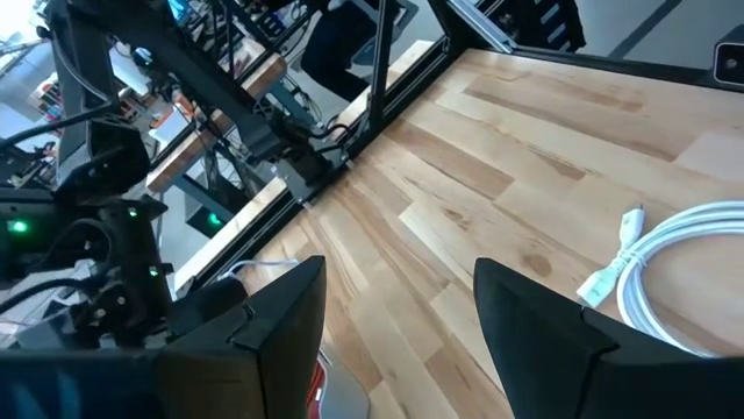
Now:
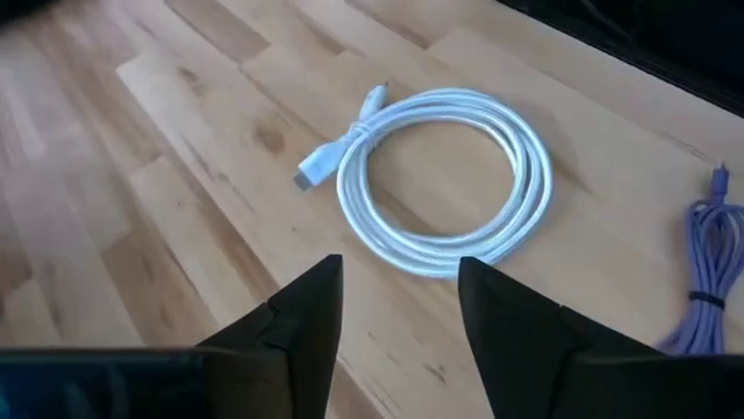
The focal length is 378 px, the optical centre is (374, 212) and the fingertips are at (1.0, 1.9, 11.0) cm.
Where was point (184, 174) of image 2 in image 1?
[471, 297]
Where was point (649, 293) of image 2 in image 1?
out of view
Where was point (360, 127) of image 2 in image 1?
[628, 253]
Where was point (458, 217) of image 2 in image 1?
out of view
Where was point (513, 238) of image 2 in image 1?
out of view
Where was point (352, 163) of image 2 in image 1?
[628, 286]
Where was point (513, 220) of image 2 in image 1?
out of view
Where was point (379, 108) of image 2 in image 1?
[641, 232]
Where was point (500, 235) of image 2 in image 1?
out of view
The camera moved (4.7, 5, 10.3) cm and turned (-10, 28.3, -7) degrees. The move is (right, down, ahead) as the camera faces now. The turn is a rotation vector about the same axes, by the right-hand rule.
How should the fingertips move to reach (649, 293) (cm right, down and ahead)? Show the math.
Same point in image 1: out of view, so can't triangulate
Depth ≈ 21.8 cm
Right of the camera ≈ 16.1 cm
Down from the camera ≈ 4.7 cm
Offset = (right, down, depth) − fingertips = (16.1, 4.7, 21.8) − (1.0, 1.9, 11.0) = (15.1, 2.8, 10.8) cm
If I closed now, would that point be between the fingertips? no
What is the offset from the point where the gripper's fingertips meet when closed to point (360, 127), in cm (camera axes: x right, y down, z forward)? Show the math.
Same point in image 1: (628, 253)
Lens distortion: small
Without the rotation = (628, 253) rotated by (10, -28.3, 7) degrees = (408, 200)
Parallax in y = 200 − 127 = 73 px
Pixels from centre = 200 − 212 = -12 px
Depth = (focal length × move down − pixels from centre × move ahead) ÷ parallax = (378 × 5 − (-12) × 10.3) ÷ 73 = (1890 − (-123.6)) ÷ 73 = 2013.6 ÷ 73 = 27.6 cm
Right of the camera = (x − centre x) × depth ÷ focal length = (360 − 374) × 27.6 ÷ 378 = -1.0 cm
Down from the camera = (y − centre y) × depth ÷ focal length = (127 − 212) × 27.6 ÷ 378 = -6.2 cm
Offset = (right, down, depth) − fingertips = (-1.0, -6.2, 27.6) − (1.0, 1.9, 11.0) = (-2.0, -8.1, 16.6) cm
If I closed now, would that point be between the fingertips? no
